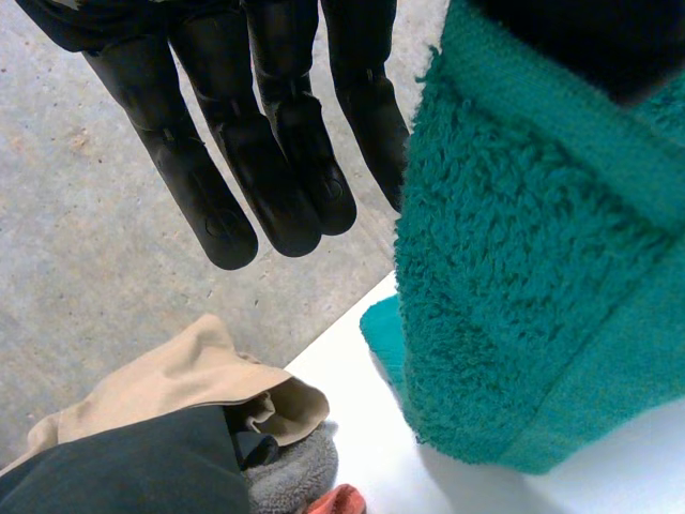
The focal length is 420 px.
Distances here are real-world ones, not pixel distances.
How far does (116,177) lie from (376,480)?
493mm

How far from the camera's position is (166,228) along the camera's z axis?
568 millimetres

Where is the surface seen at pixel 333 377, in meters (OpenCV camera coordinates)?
(-0.011, 0.127, 0.458)

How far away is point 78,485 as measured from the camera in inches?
7.11

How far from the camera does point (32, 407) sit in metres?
0.521

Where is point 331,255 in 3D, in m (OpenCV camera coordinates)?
(-0.019, -0.008, 0.638)

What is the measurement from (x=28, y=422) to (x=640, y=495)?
63.0 cm

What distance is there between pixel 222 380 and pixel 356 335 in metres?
0.209

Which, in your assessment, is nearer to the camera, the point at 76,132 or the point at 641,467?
the point at 641,467

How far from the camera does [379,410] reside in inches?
13.32

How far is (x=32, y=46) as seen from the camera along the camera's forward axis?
52.2cm

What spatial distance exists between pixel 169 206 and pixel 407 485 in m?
0.469

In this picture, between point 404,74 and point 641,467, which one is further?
point 404,74

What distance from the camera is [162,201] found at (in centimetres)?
56.6

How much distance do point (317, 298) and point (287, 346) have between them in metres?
0.083

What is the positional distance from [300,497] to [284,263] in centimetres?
39.2

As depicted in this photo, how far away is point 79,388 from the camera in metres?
0.536

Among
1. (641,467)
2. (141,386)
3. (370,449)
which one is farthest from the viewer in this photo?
(141,386)

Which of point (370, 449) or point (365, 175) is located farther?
point (365, 175)

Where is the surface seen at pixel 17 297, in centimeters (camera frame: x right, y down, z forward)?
(-40.4, 4.5, 51.6)

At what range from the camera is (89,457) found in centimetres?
20.3

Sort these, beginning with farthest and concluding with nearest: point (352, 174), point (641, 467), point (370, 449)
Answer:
point (352, 174) > point (370, 449) > point (641, 467)

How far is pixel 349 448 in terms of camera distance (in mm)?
320
